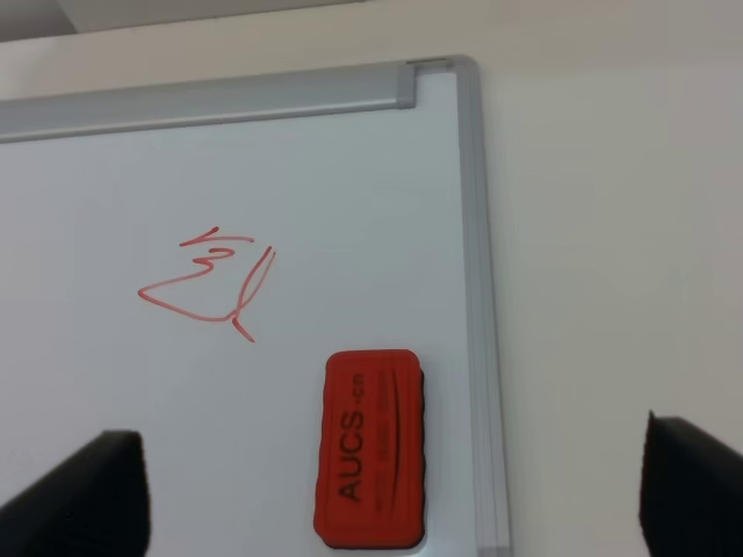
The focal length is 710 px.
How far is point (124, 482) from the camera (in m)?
0.107
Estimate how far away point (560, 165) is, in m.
0.508
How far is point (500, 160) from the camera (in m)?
0.518
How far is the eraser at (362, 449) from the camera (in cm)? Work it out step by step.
Physical span ≈ 5.8 cm
Endpoints: (319, 449), (423, 449)
Apparent span = 423 - 319 = 104 px
Distance = focal length · physical span / apparent span = 710 · 5.8 / 104 = 39.6 cm
